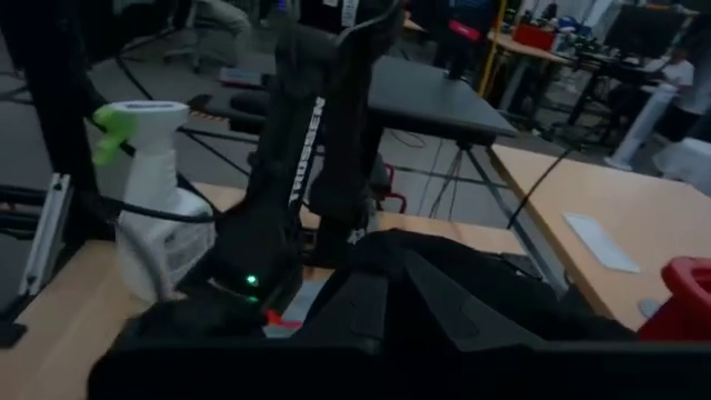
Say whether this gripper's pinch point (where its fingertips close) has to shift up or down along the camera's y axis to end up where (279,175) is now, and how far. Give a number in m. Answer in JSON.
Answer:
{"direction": "up", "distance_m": 0.040}

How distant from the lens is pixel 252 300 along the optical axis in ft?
0.957

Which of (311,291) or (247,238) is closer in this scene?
(247,238)

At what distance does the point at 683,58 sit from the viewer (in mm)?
3290

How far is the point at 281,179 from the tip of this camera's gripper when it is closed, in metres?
0.202

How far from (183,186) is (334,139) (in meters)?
0.198

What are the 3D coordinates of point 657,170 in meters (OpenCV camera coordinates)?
(2.808, -0.295, 3.344)

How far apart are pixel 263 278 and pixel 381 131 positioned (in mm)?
654

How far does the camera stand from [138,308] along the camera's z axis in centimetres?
44.8

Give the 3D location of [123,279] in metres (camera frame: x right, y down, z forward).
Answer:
(-0.296, 0.098, 0.454)

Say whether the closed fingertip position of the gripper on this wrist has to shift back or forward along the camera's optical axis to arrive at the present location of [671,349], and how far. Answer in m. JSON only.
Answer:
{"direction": "back", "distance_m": 0.074}

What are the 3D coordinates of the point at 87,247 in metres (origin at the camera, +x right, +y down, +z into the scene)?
(-0.386, 0.064, 0.510)

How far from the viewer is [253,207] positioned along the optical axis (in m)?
0.301

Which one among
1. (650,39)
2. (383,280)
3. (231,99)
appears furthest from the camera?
(650,39)

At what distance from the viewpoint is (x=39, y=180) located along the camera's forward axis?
1800 mm

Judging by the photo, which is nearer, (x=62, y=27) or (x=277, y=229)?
(x=277, y=229)

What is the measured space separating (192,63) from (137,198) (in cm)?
386.0

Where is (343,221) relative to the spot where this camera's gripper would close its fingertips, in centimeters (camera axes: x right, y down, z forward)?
(-3.0, 1.0, 41.6)

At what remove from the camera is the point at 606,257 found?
707mm

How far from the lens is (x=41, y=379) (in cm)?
36.3

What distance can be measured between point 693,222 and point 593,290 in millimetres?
571

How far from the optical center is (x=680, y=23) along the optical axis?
322.8 centimetres

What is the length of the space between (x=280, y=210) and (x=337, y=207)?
0.193 metres

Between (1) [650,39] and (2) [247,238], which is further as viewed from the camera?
(1) [650,39]

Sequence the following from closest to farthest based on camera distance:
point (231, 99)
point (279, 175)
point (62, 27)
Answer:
point (279, 175) < point (62, 27) < point (231, 99)

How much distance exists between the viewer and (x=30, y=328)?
40.2 cm

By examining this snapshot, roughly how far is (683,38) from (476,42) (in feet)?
12.679
